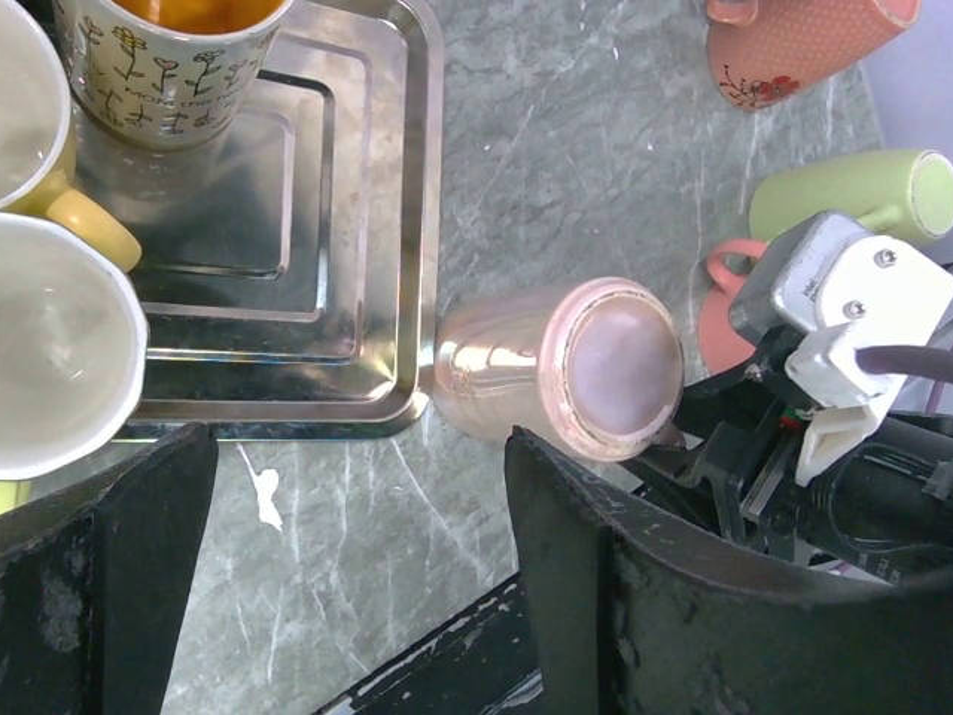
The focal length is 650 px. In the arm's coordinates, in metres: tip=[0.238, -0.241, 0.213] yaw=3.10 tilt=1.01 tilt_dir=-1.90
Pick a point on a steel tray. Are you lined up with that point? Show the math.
Steel tray: pixel (282, 219)
Going straight down, the gripper lands at: (213, 413)
Offset right in the image ≈ 0.032 m
Offset up in the image ≈ 0.103 m
Image right, in the arm's axes = (cos(yaw), sin(yaw)) = (cos(3.10), sin(3.10)) = (-0.999, 0.042)
Image up, in the arm's axes = (-sin(yaw), cos(yaw)) = (-0.042, -0.999)
Move = offset right × image right + offset up × image up = 0.032 × (-0.999, 0.042) + 0.103 × (-0.042, -0.999) = (-0.036, -0.102) m
New position = tip + move = (0.238, -0.241) + (-0.036, -0.102) = (0.202, -0.343) m
Length of the move = √((-0.036)² + (-0.102)²) = 0.108 m
Lined up (within 0.02 m)? 0.108 ≥ 0.02, so no
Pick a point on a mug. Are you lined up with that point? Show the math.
Mug: pixel (892, 186)
Going straight down, the gripper lands at: (213, 413)
Offset right in the image ≈ 0.399 m
Offset up in the image ≈ 0.148 m
Image right, in the arm's axes = (cos(yaw), sin(yaw)) = (cos(3.10), sin(3.10)) = (-0.999, 0.042)
Image up, in the arm's axes = (-sin(yaw), cos(yaw)) = (-0.042, -0.999)
Move = offset right × image right + offset up × image up = 0.399 × (-0.999, 0.042) + 0.148 × (-0.042, -0.999) = (-0.405, -0.131) m
New position = tip + move = (0.238, -0.241) + (-0.405, -0.131) = (-0.167, -0.372) m
Length of the move = √((-0.405)² + (-0.131)²) = 0.426 m
Lined up (within 0.02 m)? 0.426 ≥ 0.02, so no
